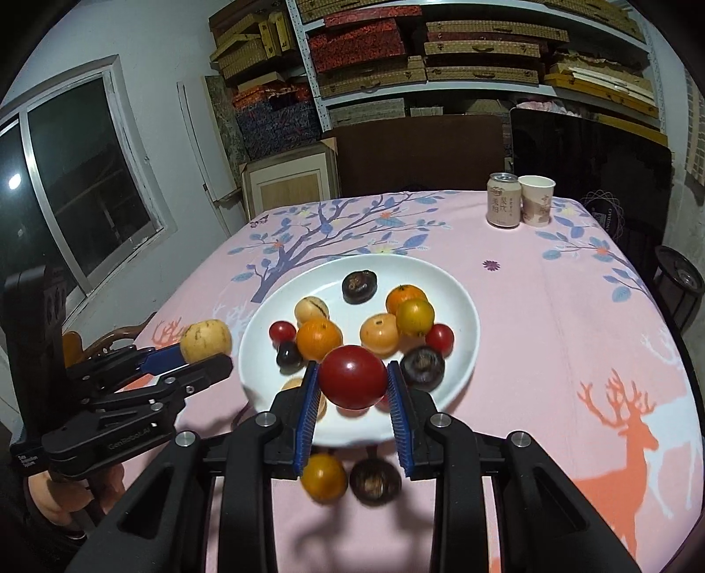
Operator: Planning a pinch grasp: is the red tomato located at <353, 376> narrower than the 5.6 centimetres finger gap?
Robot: yes
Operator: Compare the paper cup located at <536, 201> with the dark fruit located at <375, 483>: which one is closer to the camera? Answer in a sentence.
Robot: Between the paper cup located at <536, 201> and the dark fruit located at <375, 483>, the one more in the foreground is the dark fruit.
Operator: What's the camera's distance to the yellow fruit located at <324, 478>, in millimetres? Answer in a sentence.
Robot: From where the picture was taken, the yellow fruit located at <324, 478> is about 168 millimetres away.
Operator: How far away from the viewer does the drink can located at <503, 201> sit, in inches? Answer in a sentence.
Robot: The estimated depth of the drink can located at <503, 201> from the camera is 15.5 inches.
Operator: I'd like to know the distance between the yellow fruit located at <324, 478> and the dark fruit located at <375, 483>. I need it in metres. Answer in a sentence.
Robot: Going straight from the yellow fruit located at <324, 478> to the dark fruit located at <375, 483> covers 0.037 metres.
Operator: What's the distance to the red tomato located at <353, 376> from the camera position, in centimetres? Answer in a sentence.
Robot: The red tomato located at <353, 376> lies at roughly 10.7 centimetres from the camera.
